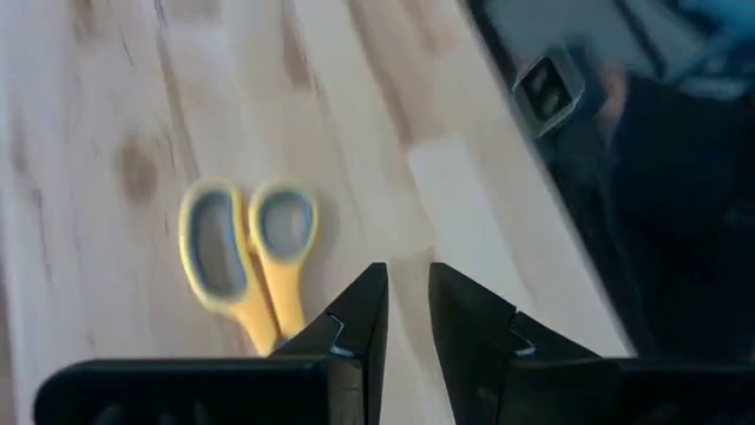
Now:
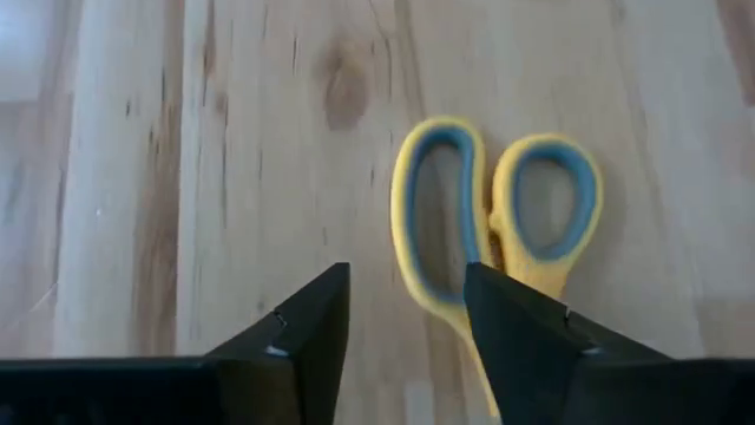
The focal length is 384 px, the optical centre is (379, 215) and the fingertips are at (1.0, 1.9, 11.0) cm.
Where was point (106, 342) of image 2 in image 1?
out of view
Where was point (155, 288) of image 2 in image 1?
out of view
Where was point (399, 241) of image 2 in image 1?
[187, 266]
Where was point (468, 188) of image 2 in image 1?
[232, 225]
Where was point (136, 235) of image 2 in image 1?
out of view
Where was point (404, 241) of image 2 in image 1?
[191, 266]
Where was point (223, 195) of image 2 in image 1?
[45, 261]
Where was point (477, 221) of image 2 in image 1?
[240, 245]
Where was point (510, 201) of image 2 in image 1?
[259, 230]
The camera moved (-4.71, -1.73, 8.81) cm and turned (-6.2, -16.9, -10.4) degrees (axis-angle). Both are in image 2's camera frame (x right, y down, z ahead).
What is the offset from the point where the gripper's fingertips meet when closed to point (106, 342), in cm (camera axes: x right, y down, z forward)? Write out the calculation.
In image 1: out of view, so can't triangulate
Depth: about 13.5 cm
Right of the camera: about -9.8 cm
Down from the camera: about 4.5 cm
From the fingertips = (right, down, depth) - fingertips = (-9.8, 4.5, 13.5) - (1.0, 1.9, 11.0) = (-10.8, 2.6, 2.5) cm
Is that point where the fingertips would close? no
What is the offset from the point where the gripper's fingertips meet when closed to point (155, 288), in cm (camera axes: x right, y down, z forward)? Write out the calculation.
In image 1: out of view, so can't triangulate
Depth: about 13.9 cm
Right of the camera = (x - centre x) * depth / focal length = (155 - 379) * 13.9 / 384 = -8.1 cm
Down from the camera = (y - centre y) * depth / focal length = (288 - 215) * 13.9 / 384 = 2.6 cm
From the fingertips = (right, down, depth) - fingertips = (-8.1, 2.6, 13.9) - (1.0, 1.9, 11.0) = (-9.1, 0.7, 2.9) cm
Is that point where the fingertips would close? no
